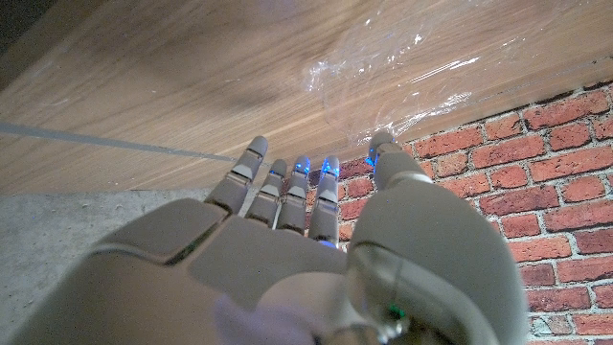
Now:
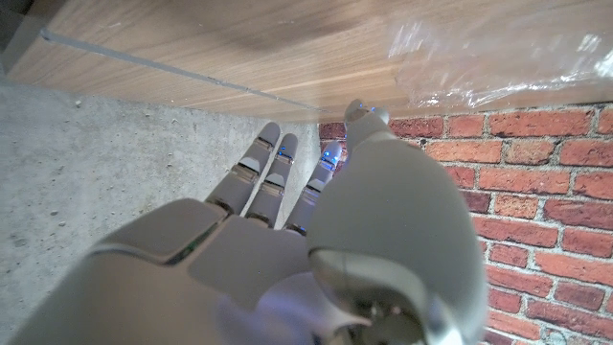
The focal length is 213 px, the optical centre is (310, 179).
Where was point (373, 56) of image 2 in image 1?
[309, 102]
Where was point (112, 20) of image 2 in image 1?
[59, 96]
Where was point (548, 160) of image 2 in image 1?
[467, 167]
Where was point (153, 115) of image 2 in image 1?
[92, 204]
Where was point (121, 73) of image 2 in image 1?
[58, 157]
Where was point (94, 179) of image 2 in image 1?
[4, 297]
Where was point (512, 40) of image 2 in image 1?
[404, 76]
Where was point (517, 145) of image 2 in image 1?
[442, 161]
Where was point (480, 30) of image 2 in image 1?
[380, 71]
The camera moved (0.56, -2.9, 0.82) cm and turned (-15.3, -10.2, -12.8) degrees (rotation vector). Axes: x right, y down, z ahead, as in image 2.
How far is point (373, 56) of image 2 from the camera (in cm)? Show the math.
Match in image 1: (309, 102)
Lens distortion: small, but non-square pixels can throw off triangulation
Depth ≈ 20.7 cm
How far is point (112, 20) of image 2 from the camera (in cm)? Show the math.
Match in image 1: (59, 96)
Lens distortion: small, but non-square pixels can throw off triangulation
Depth ≈ 14.0 cm
